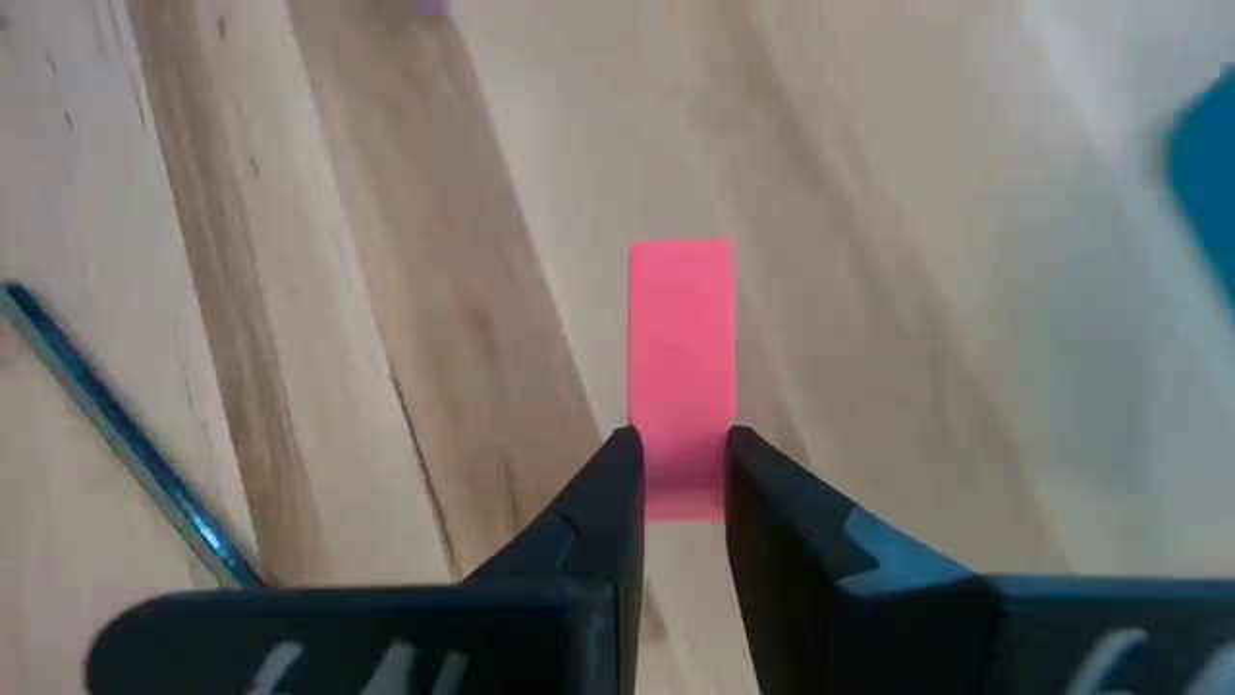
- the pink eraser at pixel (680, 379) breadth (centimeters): 1.7
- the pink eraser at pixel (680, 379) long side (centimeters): 4.5
